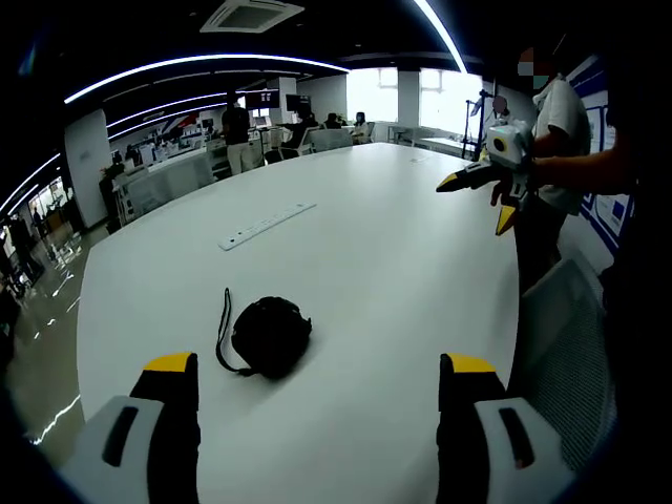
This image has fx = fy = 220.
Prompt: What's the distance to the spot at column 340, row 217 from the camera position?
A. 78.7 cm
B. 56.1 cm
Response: B.

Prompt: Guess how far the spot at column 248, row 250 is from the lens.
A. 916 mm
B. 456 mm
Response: B.

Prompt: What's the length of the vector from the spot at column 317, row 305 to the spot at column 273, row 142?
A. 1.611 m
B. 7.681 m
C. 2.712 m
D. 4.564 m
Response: D.

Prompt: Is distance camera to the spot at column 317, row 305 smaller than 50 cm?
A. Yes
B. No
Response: A.

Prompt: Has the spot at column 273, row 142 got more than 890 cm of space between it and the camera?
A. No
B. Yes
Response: A.

